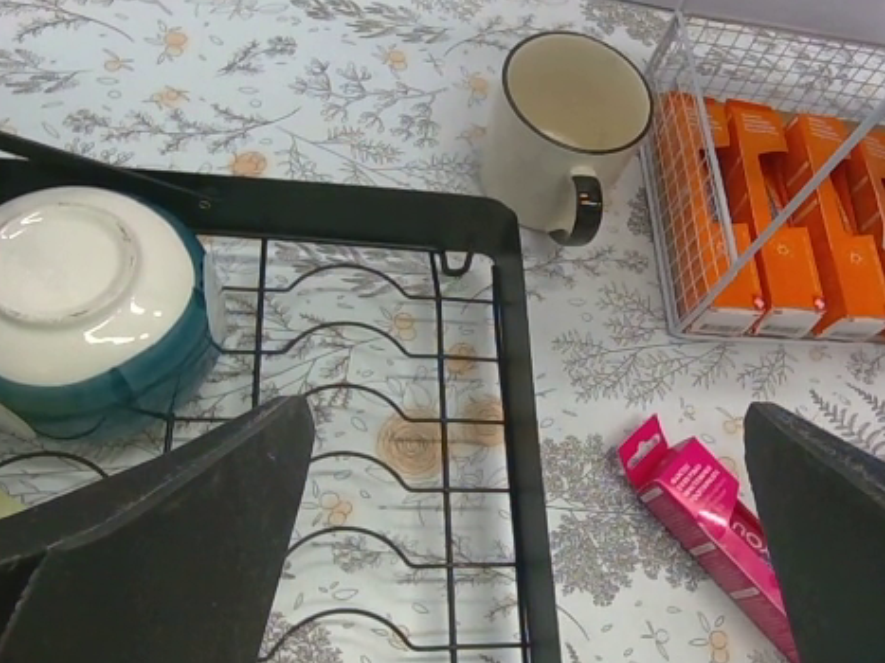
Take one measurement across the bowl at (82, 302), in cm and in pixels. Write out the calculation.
Real span ~ 10.6 cm
Edges: (82, 188), (82, 438)
Span in pixels = 438 - 188 = 250 px
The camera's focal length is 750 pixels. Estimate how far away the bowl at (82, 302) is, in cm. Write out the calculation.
Depth = focal length * real span / span in pixels = 750 * 10.6 / 250 = 31.8 cm
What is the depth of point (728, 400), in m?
0.450
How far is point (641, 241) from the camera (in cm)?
48.7
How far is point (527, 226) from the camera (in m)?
0.455
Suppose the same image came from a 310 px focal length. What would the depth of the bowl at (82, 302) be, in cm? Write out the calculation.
Depth = focal length * real span / span in pixels = 310 * 10.6 / 250 = 13.1 cm
